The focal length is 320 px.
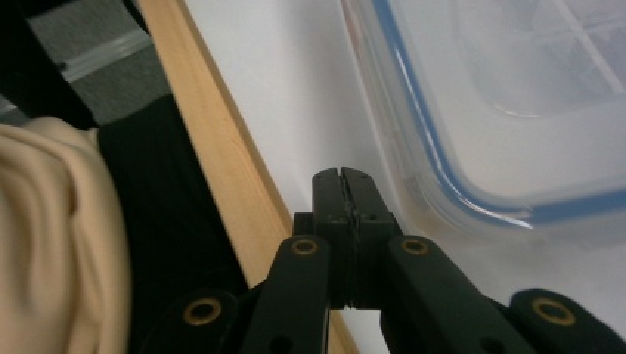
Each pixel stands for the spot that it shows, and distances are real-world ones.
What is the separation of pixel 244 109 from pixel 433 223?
0.118 meters

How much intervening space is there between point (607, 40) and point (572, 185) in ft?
0.300

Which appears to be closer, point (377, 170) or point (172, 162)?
point (377, 170)

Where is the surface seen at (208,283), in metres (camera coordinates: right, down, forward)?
(-0.085, 0.088, 0.264)

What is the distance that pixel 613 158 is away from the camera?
0.507 ft

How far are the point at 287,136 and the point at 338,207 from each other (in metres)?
0.091

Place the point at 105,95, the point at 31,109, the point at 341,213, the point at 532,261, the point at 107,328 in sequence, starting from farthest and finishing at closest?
the point at 105,95 → the point at 31,109 → the point at 107,328 → the point at 532,261 → the point at 341,213

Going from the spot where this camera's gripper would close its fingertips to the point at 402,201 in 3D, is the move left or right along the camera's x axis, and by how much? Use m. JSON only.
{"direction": "right", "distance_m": 0.038}

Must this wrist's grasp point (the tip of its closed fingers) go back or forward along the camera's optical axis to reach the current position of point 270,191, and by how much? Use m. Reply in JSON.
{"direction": "forward", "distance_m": 0.054}

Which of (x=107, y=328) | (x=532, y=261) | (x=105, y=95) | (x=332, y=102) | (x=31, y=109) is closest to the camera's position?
(x=532, y=261)

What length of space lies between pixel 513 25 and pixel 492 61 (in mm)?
27

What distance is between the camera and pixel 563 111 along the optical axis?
166 millimetres

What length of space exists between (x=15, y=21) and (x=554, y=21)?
45.1 cm

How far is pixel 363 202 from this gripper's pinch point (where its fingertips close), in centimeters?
2.4

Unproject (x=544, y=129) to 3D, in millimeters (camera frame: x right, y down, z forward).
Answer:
(120, -25, 165)

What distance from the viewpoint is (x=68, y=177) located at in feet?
0.886

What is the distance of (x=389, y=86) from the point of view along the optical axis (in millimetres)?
183

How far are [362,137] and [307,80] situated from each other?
0.046 m

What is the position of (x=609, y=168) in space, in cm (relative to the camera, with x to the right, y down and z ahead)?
(14.2, -0.4, 15.3)

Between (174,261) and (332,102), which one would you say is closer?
(332,102)

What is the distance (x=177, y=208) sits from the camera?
28.8cm

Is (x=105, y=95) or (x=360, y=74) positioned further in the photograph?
(x=105, y=95)

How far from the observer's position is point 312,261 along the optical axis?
0.226ft

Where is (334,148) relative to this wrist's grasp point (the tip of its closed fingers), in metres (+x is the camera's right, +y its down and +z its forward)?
(0.003, -0.022, 0.059)

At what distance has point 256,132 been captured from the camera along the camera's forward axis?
175 mm

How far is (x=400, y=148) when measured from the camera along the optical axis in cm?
17.2

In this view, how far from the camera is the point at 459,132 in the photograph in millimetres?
172
